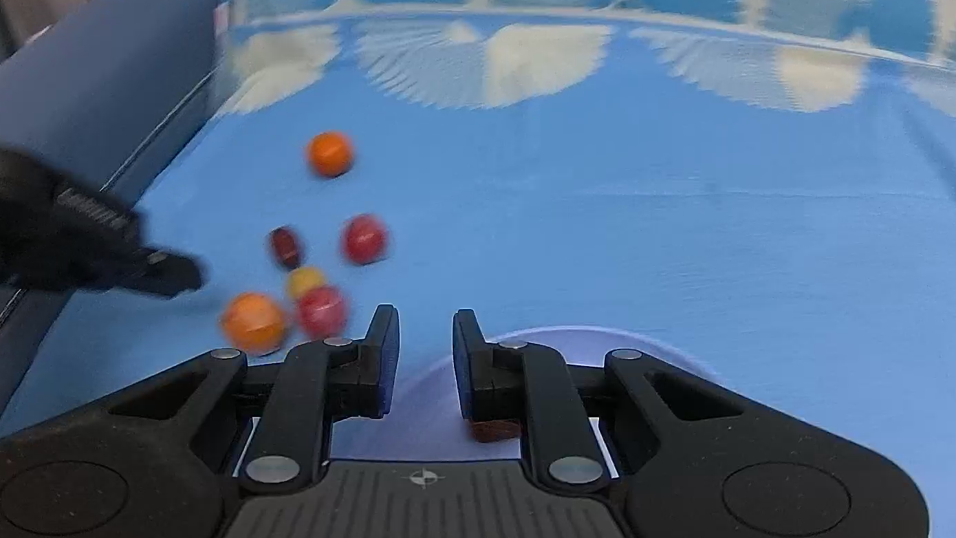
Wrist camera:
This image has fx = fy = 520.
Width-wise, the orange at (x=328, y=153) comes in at four centimetres.
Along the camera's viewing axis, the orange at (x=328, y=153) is forty-one centimetres out.
